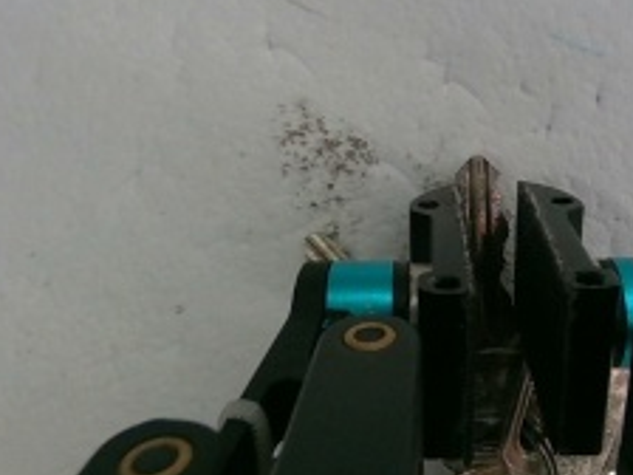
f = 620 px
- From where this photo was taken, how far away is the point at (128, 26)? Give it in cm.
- approx. 12.6 cm
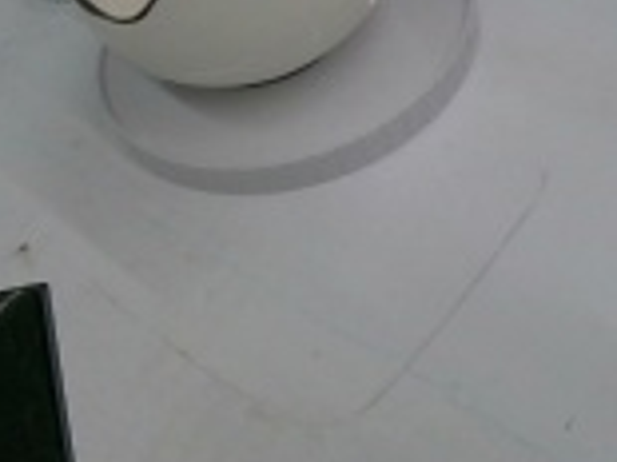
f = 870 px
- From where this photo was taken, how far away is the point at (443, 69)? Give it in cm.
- approx. 34.2 cm
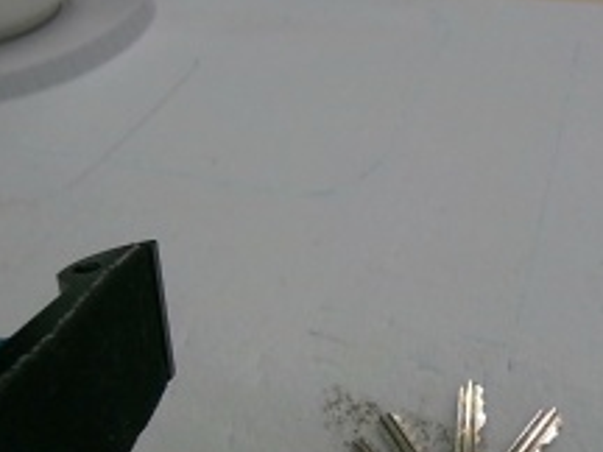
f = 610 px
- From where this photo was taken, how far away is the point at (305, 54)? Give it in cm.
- approx. 34.4 cm
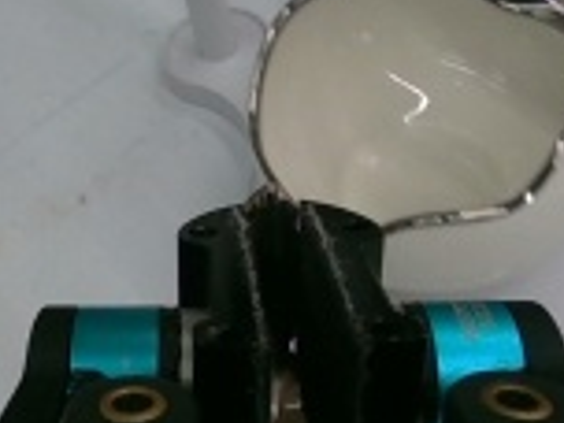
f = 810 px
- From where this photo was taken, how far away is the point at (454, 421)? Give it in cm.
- approx. 7.2 cm
